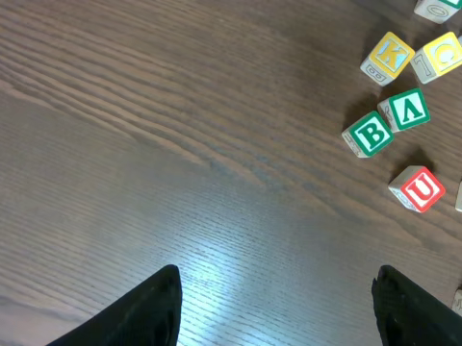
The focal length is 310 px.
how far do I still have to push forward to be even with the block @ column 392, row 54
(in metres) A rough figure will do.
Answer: roughly 0.21 meters
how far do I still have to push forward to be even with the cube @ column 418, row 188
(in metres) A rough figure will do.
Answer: roughly 0.17 meters
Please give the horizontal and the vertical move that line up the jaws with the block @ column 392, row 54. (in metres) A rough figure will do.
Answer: 0.10 meters right and 0.05 meters up
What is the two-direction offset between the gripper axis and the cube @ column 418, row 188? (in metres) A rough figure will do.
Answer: 0.12 meters right and 0.06 meters down
